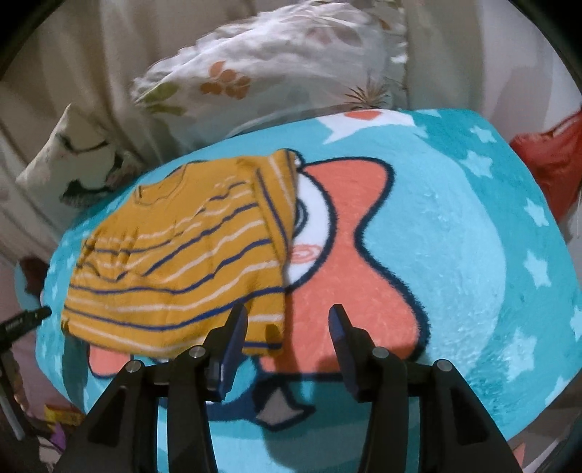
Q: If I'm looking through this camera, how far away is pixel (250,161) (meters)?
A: Roughly 0.279 m.
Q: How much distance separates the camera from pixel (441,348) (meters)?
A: Roughly 0.132 m.
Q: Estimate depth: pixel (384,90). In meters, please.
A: Roughly 0.284 m.
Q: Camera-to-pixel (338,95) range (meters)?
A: Roughly 0.292 m.
